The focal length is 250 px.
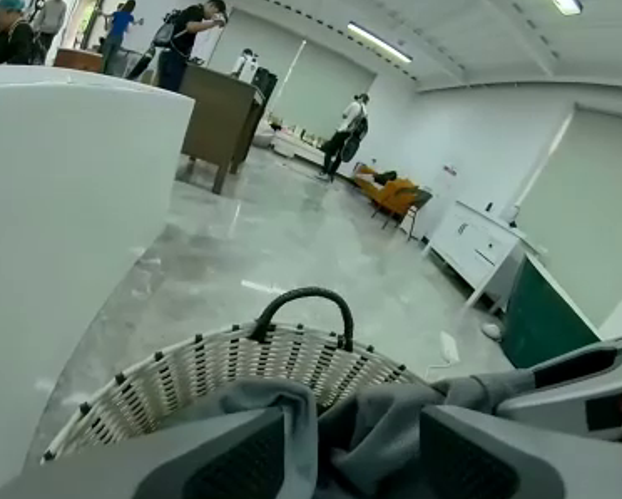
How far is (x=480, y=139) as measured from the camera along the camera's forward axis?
2.938 metres

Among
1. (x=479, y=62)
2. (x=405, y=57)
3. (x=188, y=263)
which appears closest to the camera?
(x=188, y=263)

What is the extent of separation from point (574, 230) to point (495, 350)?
1.539m

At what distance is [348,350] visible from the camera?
0.939 feet

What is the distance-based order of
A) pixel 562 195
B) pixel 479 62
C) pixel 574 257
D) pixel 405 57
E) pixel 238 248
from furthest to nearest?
pixel 405 57 > pixel 479 62 > pixel 562 195 > pixel 574 257 > pixel 238 248

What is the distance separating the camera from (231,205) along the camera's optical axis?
166.7 centimetres

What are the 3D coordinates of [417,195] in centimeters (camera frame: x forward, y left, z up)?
(308.3, -135.4, 73.4)

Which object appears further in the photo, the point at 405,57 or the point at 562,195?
the point at 405,57

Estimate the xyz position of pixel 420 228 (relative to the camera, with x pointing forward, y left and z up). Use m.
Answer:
(3.445, -1.572, 0.331)

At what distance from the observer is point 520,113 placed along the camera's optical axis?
2.397m

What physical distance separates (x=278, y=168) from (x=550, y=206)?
340.2cm

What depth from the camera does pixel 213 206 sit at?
5.004 feet

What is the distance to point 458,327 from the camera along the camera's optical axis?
1.441 m

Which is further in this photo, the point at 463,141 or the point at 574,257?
the point at 463,141

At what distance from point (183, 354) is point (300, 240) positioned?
55.03 inches

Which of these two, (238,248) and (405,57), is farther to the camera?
(405,57)

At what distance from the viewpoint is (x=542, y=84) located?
7.012 ft

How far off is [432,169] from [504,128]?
1292mm

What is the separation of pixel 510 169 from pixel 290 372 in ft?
10.951

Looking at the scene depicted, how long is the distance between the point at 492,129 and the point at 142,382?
405.6 centimetres

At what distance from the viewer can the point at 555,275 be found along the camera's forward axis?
1.696 metres

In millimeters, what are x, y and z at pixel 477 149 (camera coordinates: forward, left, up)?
(2957, -2228, 1450)

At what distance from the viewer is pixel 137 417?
19.2 cm
